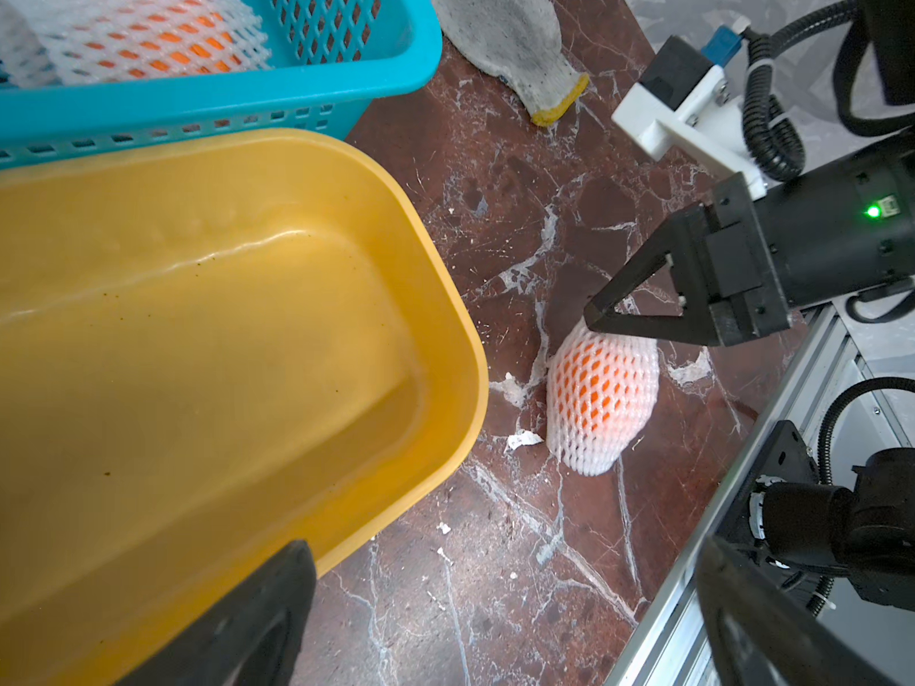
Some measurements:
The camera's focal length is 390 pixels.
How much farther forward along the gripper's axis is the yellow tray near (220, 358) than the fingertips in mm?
approx. 110 millimeters
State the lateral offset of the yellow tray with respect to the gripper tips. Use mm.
left by 144 millimeters
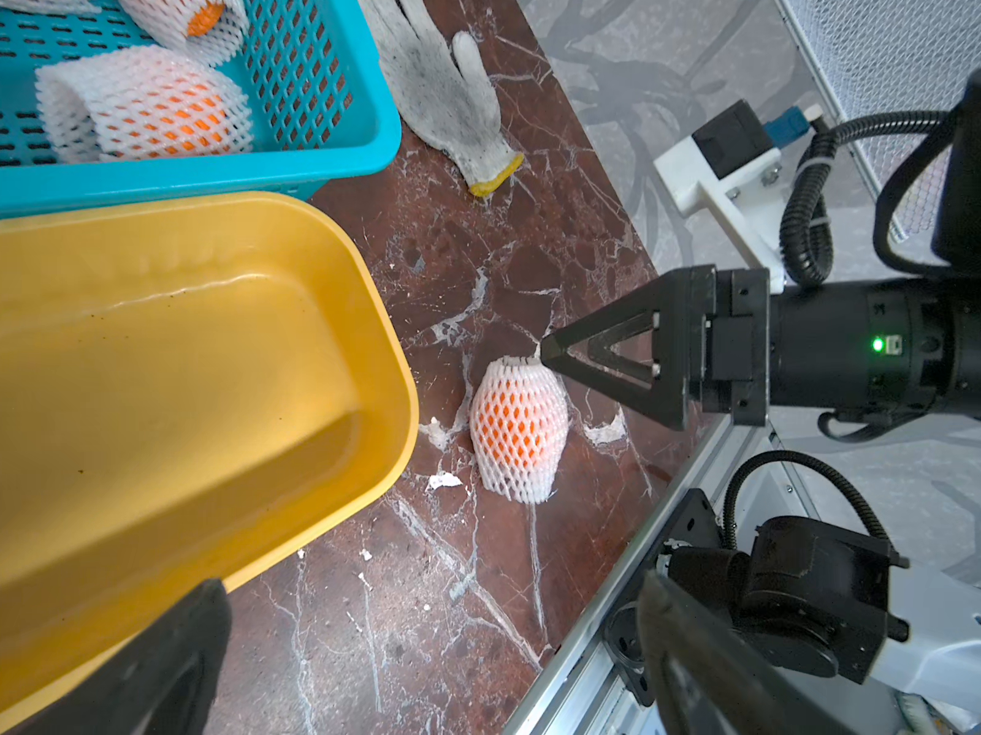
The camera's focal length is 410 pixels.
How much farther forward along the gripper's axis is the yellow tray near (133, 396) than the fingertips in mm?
approx. 129 millimeters
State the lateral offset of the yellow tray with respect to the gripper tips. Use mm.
left by 160 millimeters
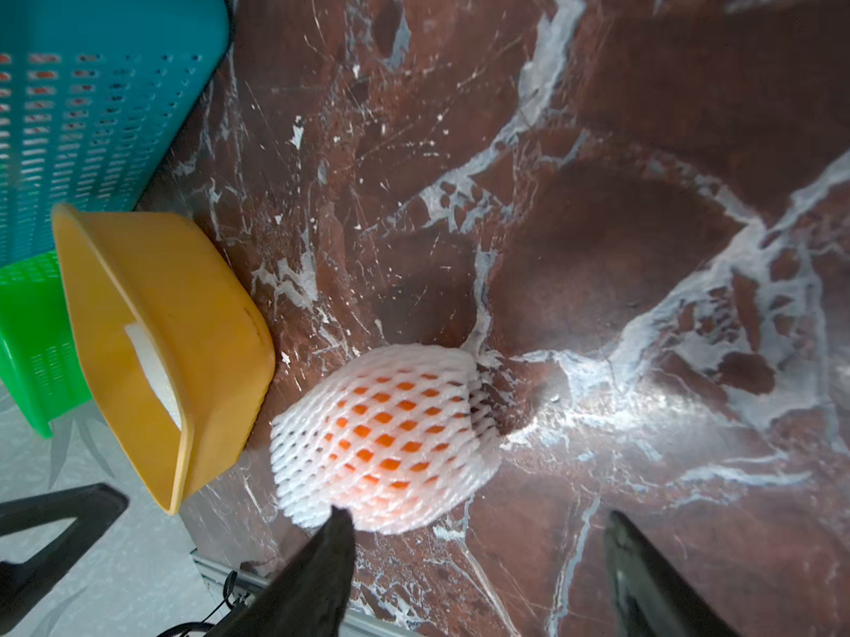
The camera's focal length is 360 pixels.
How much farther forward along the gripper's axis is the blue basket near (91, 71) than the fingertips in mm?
approx. 118 millimeters
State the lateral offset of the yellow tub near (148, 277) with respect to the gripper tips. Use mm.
left by 191 millimeters
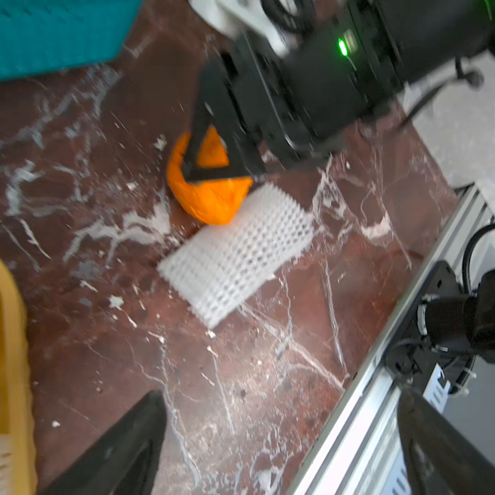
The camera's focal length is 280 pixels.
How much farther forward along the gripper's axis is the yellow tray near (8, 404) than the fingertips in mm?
approx. 27 millimeters
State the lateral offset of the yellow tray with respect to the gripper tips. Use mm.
left by 134 millimeters
